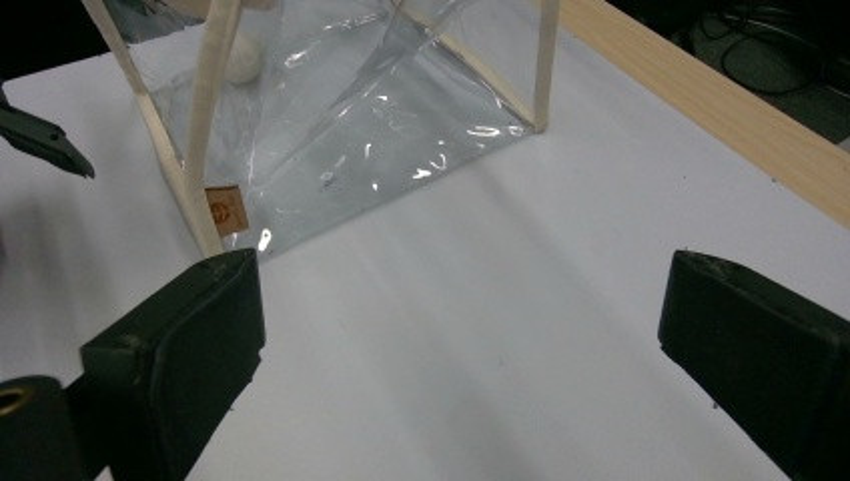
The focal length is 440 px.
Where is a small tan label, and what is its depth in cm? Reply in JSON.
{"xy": [223, 195], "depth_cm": 23.7}
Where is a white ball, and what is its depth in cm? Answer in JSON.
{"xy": [245, 63], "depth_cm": 37.7}
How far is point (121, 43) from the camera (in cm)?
30.6
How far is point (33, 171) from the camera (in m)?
0.310
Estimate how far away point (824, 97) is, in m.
1.262
